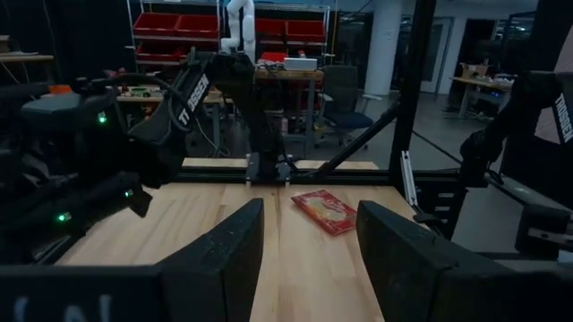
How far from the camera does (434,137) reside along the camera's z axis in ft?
12.613

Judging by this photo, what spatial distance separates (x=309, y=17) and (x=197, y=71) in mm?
3921

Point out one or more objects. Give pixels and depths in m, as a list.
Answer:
- red packet (324,210): 0.681 m

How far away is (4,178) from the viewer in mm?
238

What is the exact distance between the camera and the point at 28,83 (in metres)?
3.014

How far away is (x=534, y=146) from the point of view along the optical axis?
8.666 ft

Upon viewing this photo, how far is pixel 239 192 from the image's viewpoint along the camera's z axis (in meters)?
0.754

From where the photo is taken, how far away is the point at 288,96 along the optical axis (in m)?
3.300

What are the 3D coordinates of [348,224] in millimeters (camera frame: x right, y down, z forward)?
(131, 134, 632)

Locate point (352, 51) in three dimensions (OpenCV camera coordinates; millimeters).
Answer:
(1042, -1835, 4717)

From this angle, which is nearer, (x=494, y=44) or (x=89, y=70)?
(x=89, y=70)

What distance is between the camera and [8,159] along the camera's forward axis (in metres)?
0.238

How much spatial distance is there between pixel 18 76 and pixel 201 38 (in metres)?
1.960

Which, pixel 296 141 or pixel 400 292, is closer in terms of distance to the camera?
pixel 400 292

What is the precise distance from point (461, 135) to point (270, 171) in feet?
13.274

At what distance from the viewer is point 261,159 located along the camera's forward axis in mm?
810

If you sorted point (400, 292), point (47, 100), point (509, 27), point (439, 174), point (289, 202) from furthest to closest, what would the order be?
point (509, 27) > point (439, 174) > point (289, 202) > point (47, 100) > point (400, 292)

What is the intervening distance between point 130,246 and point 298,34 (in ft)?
11.880
